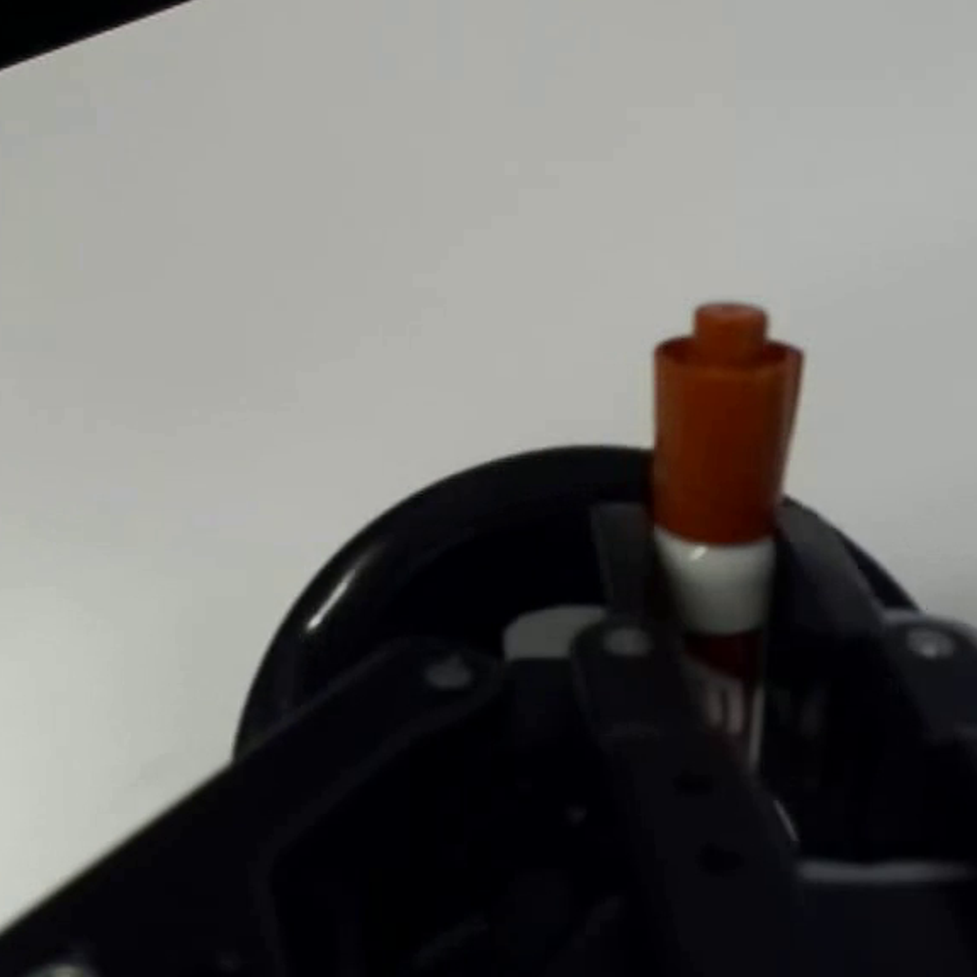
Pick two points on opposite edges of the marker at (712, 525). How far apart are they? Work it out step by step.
True size ≈ 1.4 cm
Opposite edges: (653, 518), (771, 532)
Size in the image = √((771 − 653)² + (532 − 518)²) = 119 px
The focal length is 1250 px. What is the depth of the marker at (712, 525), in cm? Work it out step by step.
Depth = focal length × true size / size in the image = 1250 × 1.4 / 119 = 14.7 cm
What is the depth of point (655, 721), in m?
0.110
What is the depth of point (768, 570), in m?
0.153
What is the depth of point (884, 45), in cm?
34.2
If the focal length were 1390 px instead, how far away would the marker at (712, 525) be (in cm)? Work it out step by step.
Depth = focal length × true size / size in the image = 1390 × 1.4 / 119 = 16.4 cm
